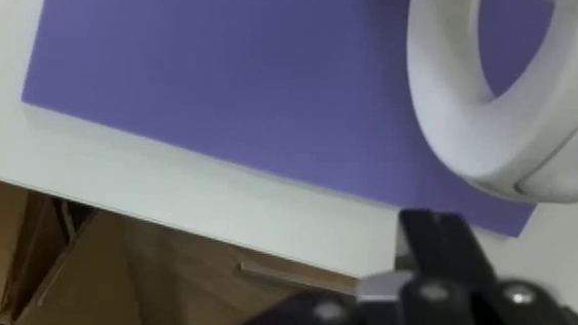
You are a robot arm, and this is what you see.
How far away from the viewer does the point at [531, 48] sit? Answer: 35 centimetres
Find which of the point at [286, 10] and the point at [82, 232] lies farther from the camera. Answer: the point at [82, 232]
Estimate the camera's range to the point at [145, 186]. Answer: 36 centimetres
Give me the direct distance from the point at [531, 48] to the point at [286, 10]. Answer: 12 centimetres
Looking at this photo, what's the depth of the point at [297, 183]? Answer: 37 centimetres
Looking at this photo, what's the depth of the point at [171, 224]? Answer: 37 centimetres
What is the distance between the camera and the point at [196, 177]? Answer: 36 centimetres
